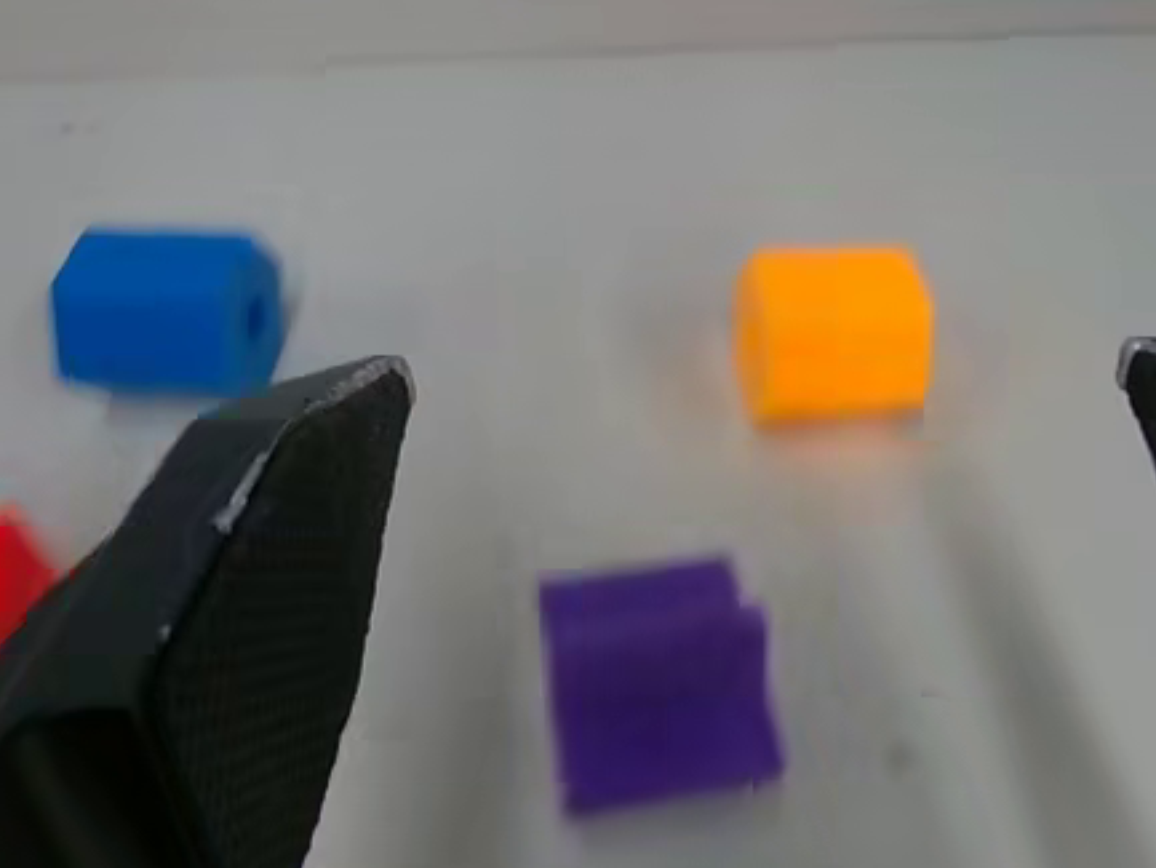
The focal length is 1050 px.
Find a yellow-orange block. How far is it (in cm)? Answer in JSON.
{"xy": [834, 332], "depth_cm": 18.2}
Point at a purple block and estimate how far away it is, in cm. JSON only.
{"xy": [660, 679], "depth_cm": 14.3}
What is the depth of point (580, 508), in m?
0.17
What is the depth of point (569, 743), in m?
0.14
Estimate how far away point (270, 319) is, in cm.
19.0
